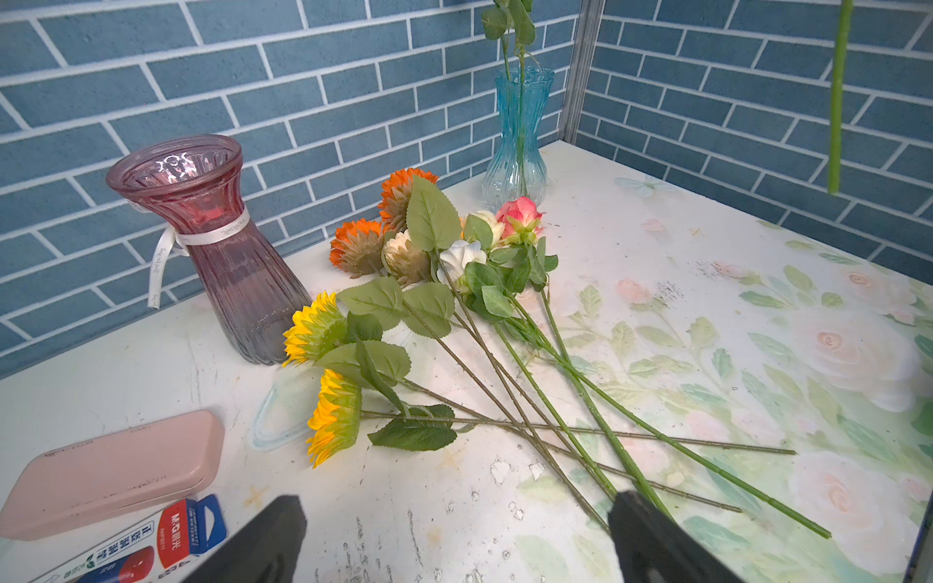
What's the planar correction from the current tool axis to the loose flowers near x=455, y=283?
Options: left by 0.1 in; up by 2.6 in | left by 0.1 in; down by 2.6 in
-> left by 0.1 in; down by 2.6 in
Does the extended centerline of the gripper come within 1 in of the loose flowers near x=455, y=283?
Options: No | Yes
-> No
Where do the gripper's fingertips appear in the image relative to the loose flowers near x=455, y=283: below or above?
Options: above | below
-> below
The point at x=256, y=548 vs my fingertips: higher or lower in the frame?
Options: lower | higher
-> lower
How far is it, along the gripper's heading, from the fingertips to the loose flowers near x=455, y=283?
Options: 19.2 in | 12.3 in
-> 12.3 in
